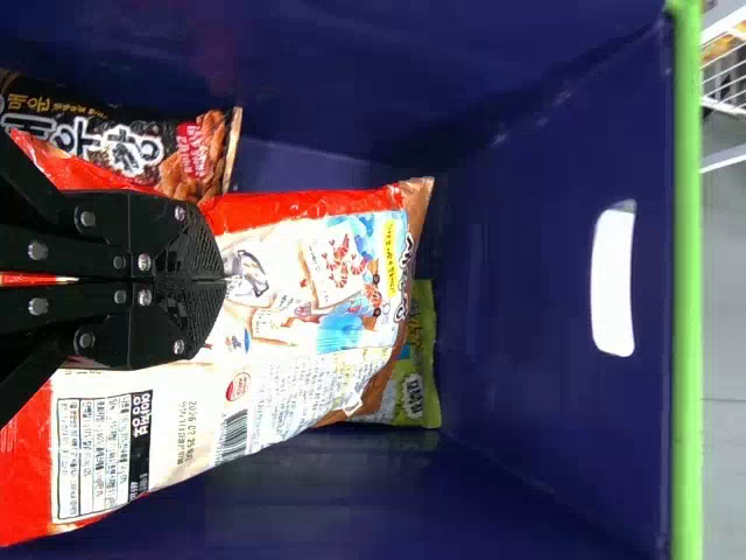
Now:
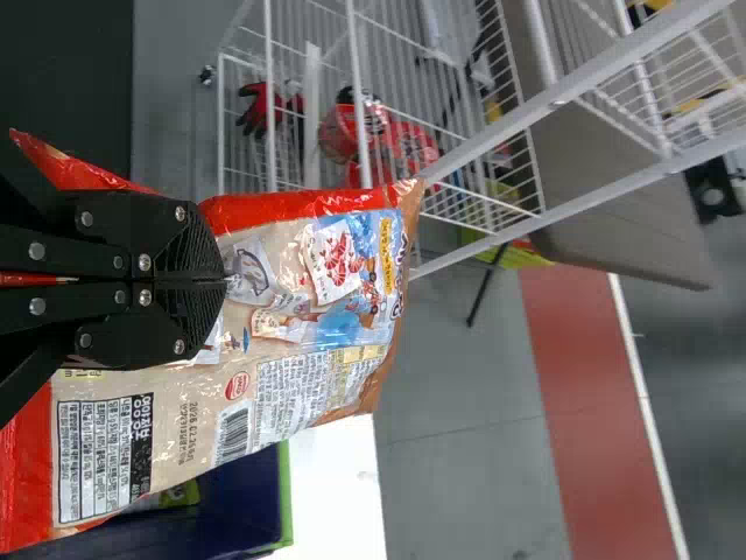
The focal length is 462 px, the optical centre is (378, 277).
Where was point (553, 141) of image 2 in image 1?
out of view
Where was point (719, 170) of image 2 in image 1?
out of view
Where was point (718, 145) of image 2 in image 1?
out of view
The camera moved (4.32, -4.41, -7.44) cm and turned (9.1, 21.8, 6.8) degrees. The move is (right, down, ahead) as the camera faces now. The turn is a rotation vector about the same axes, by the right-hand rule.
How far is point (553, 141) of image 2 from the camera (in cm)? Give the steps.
Same point in image 1: out of view, so can't triangulate
Depth ≈ 77.3 cm
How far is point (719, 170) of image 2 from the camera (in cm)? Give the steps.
Same point in image 1: out of view, so can't triangulate
Depth ≈ 387.5 cm
